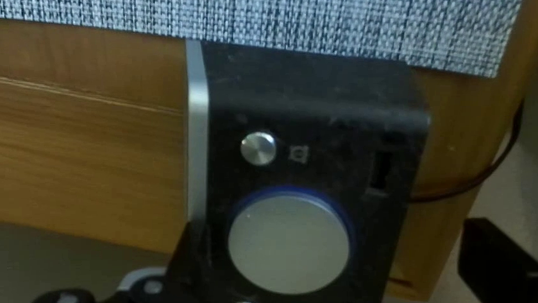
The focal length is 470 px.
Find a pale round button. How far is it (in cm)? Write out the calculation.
Pixel: (288, 242)
Edge pixels: (228, 243), (349, 243)
Size in pixels = 349 - 228 = 121 px
Real size ~ 3.7 cm
Depth = focal length * real size / size in pixels = 470 * 3.7 / 121 = 14.4 cm
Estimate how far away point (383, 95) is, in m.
0.139
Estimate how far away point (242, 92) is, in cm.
13.1
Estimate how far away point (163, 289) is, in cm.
11.2
